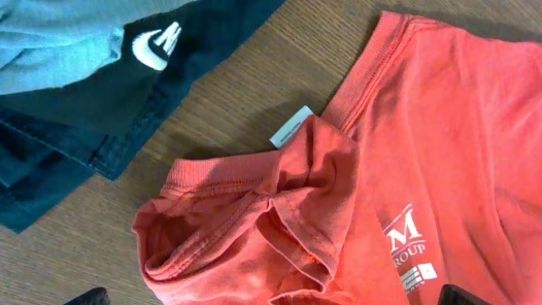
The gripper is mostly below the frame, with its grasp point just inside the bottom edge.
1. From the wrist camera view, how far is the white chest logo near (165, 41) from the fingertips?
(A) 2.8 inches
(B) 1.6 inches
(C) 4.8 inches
C
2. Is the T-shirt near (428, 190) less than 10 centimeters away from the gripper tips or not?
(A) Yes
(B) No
B
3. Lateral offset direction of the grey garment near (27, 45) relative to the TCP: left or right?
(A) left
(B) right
A
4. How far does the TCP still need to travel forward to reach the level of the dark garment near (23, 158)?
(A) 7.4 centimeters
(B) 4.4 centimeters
A
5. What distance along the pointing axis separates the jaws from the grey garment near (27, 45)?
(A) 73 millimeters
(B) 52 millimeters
B
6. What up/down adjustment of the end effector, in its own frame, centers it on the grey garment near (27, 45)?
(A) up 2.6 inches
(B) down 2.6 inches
A
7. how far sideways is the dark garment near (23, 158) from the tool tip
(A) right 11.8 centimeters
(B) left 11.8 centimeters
B
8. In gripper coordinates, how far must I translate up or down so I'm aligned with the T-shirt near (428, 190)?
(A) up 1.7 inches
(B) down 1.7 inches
B
